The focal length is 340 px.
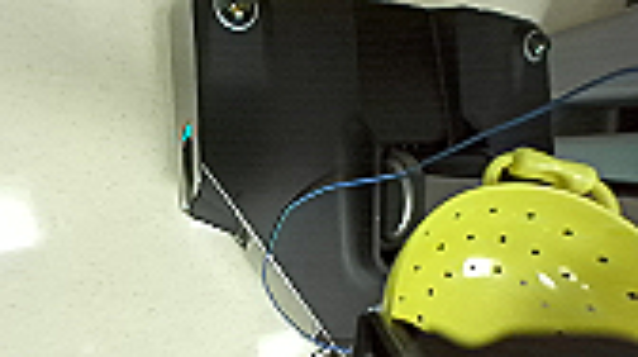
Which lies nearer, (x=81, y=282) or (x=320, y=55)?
(x=320, y=55)

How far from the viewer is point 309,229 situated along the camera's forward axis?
46.3cm

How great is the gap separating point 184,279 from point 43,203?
0.293 metres

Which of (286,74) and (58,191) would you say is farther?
(58,191)

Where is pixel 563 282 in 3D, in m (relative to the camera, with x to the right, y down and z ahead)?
(0.098, 0.042, 0.138)

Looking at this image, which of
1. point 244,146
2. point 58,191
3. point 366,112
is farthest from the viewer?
point 58,191

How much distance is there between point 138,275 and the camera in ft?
2.292

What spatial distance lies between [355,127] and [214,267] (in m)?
0.463

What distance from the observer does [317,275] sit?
1.533 feet

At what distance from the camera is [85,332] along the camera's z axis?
0.679 m

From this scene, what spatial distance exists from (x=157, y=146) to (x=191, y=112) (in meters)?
0.293

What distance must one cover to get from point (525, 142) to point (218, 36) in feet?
1.828

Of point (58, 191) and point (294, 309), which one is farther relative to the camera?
point (58, 191)

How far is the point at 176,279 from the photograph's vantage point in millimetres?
724

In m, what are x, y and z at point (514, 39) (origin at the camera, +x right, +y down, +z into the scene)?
(0.356, -0.253, 0.625)

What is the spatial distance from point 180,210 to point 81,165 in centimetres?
19.4

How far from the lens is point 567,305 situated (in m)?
0.137

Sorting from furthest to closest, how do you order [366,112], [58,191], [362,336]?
[58,191] > [366,112] > [362,336]

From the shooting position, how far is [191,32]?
0.427 metres

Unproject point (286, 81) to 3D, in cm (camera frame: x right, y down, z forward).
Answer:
(-4.4, -13.1, 46.6)

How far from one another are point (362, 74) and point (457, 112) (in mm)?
180

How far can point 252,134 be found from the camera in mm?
450

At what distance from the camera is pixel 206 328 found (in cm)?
75.7
